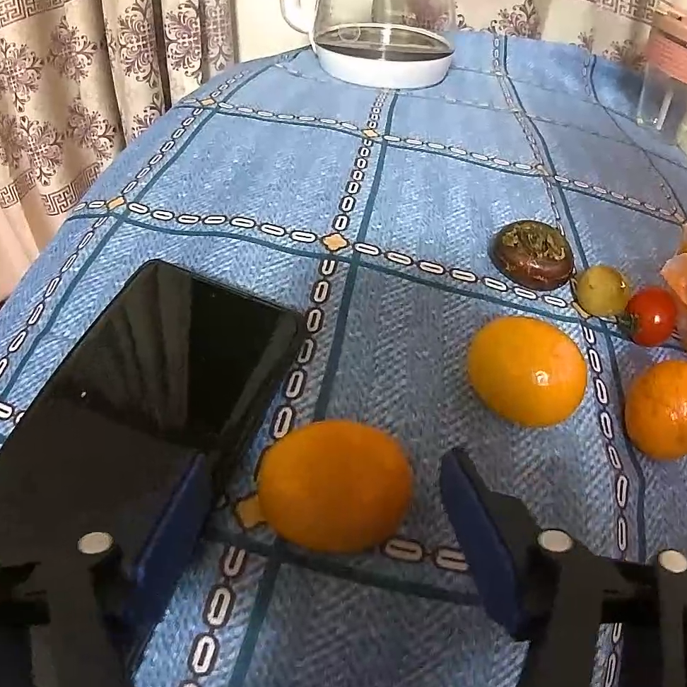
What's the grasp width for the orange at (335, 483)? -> Approximately 4.0 centimetres.
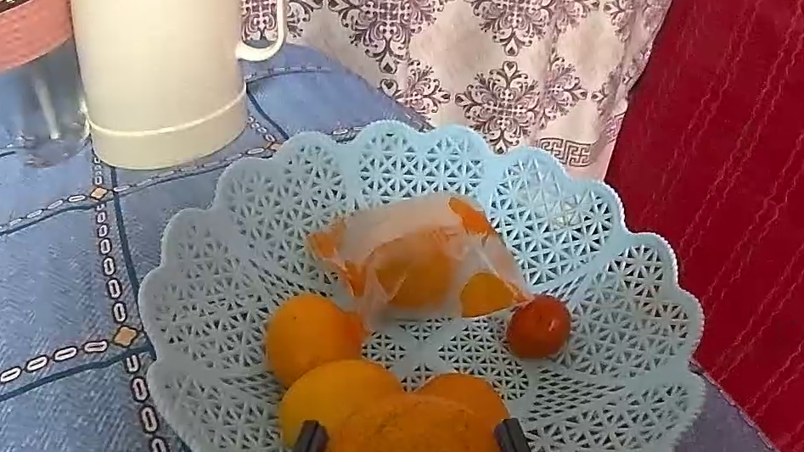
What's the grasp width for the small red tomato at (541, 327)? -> Approximately 2.7 centimetres.
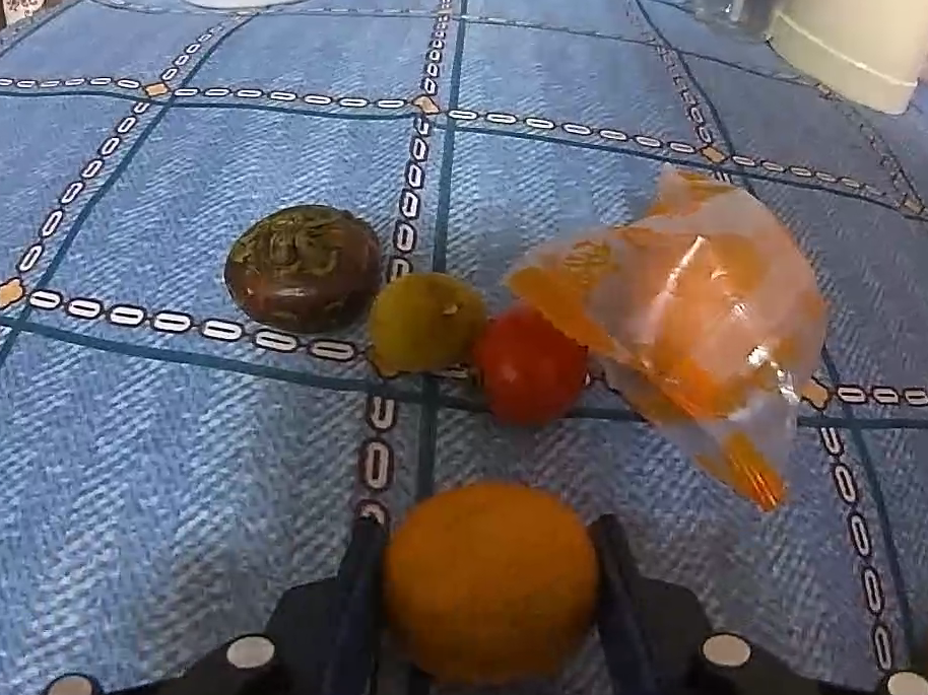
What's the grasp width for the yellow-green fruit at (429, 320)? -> Approximately 2.8 centimetres.
